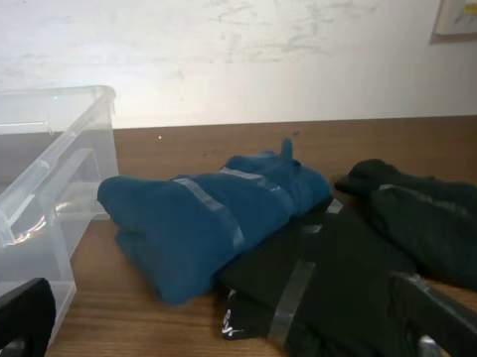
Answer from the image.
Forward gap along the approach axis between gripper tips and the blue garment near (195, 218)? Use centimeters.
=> 15.5 centimeters
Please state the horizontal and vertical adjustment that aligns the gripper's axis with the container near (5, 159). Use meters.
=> left by 0.258 meters; down by 0.076 meters
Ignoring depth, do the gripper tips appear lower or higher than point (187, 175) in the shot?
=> lower
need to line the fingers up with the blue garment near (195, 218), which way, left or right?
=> left
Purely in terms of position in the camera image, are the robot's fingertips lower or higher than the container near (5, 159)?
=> lower
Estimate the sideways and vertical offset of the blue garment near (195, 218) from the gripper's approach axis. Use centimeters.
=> left by 1.0 centimeters; down by 7.0 centimeters
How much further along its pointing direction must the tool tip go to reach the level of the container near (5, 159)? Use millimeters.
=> 305 millimeters
